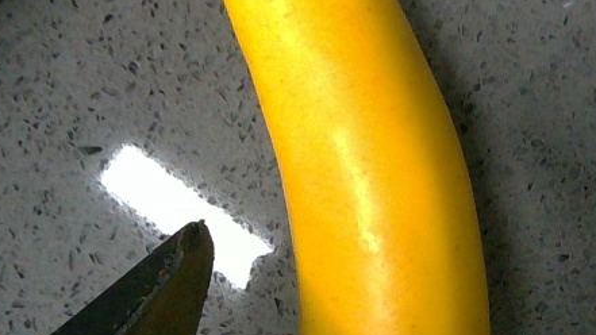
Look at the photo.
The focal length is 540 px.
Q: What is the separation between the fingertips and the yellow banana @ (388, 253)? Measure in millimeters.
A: 6 millimeters
